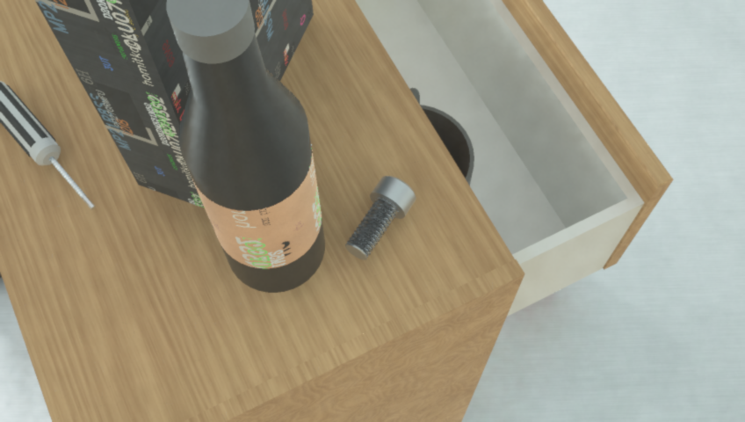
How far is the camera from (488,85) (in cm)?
73.0

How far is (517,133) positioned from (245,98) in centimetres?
40.0

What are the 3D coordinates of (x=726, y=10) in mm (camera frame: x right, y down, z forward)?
(495, -280, 1214)

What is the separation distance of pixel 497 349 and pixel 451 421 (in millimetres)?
157

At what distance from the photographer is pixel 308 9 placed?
0.58 m

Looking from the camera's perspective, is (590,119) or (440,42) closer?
(590,119)

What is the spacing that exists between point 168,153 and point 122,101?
0.05 meters

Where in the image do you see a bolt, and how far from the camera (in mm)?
(380,214), 514 mm

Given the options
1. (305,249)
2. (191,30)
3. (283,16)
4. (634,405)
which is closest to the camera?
(191,30)

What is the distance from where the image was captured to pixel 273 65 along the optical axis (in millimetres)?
552

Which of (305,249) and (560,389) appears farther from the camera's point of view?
(560,389)

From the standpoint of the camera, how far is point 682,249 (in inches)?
41.87

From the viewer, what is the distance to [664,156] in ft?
3.67

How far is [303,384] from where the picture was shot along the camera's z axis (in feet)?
1.62

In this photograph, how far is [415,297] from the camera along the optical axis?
512 mm

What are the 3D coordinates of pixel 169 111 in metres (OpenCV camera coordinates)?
(-0.100, -0.049, 0.430)

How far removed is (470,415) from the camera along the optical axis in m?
0.98

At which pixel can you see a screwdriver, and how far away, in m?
(32, 134), 0.540 m

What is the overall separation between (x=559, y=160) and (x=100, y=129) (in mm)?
333
